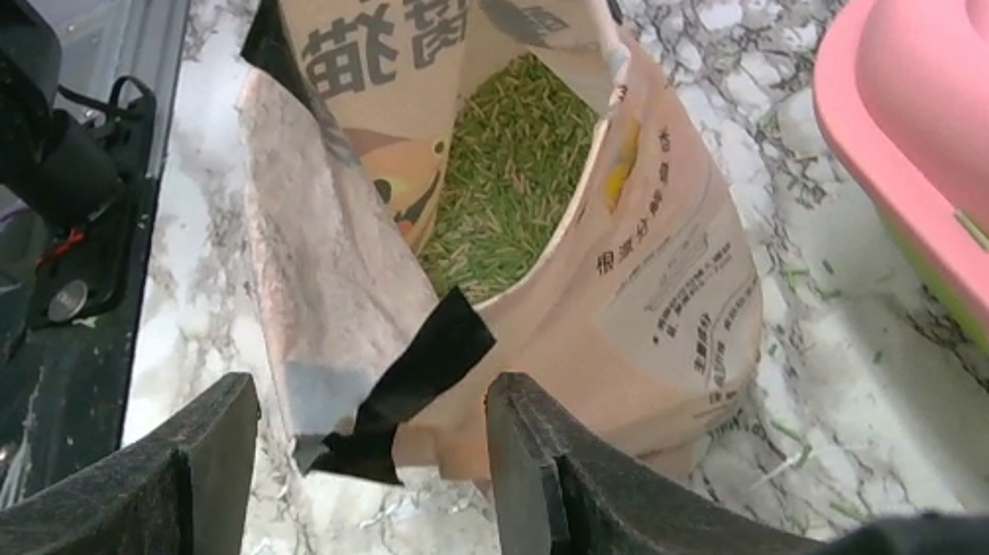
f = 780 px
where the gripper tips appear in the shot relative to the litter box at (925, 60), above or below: below
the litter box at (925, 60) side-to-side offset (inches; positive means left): -6
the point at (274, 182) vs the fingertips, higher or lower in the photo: higher
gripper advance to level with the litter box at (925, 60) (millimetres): 105
